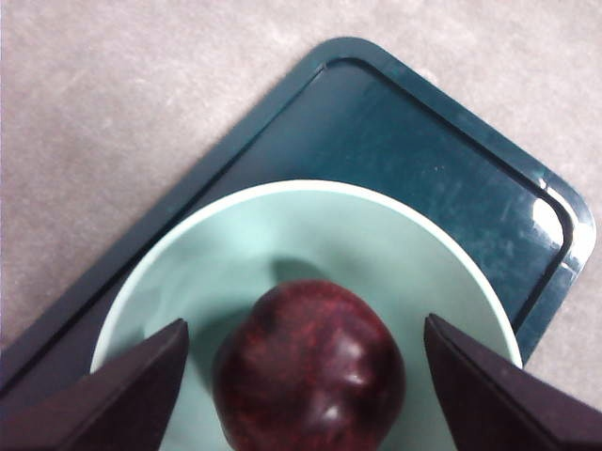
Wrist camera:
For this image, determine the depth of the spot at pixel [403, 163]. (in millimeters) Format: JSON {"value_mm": 205}
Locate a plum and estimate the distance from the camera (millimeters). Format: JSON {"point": [310, 366], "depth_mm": 120}
